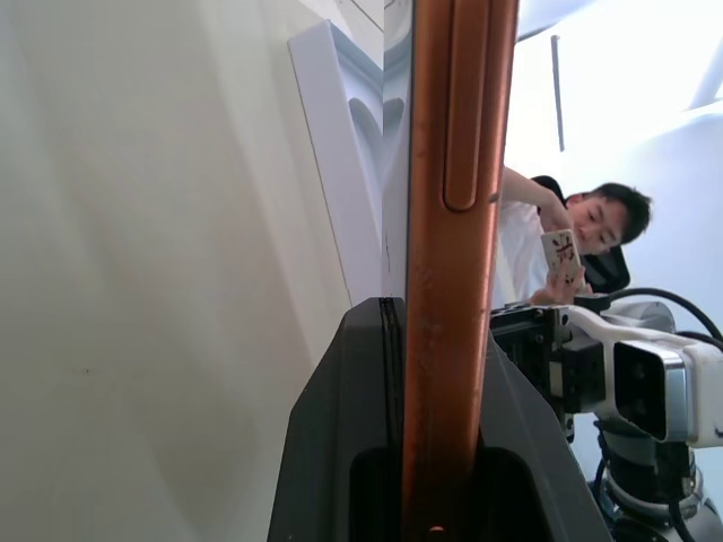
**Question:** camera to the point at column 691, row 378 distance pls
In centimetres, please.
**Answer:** 19.5 cm or so.

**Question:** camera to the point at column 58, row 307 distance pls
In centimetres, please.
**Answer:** 10.2 cm or so.

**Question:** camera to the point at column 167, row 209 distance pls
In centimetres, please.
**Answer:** 13.9 cm or so.

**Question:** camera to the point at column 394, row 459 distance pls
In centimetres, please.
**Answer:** 5.9 cm or so.

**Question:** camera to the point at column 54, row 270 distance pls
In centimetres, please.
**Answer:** 10.3 cm or so.

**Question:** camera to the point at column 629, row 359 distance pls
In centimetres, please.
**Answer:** 21.6 cm or so.

